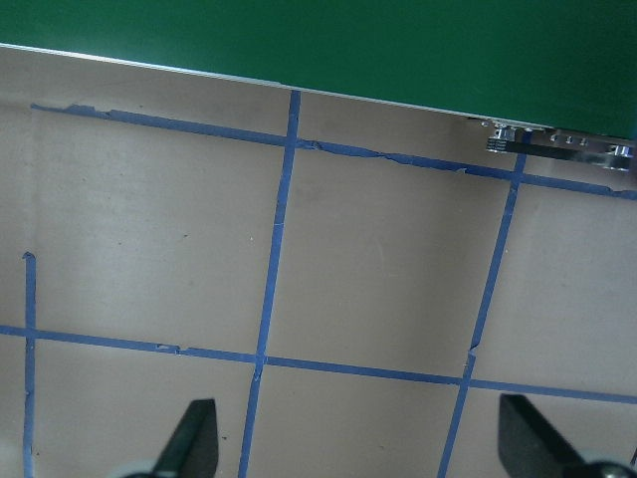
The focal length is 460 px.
Give the horizontal offset in the image from the fingertips to the glossy green conveyor belt at (551, 64). Use millimeters. A rough figure will do.
182 to the right
Does pointing the jaws straight at the glossy green conveyor belt at (551, 64) require an upward or a downward shift in the gripper camera image?
up
How far into the scene is the glossy green conveyor belt at (551, 64), counting from the camera? Use millimeters. A rough figure will do. Digits only.
386
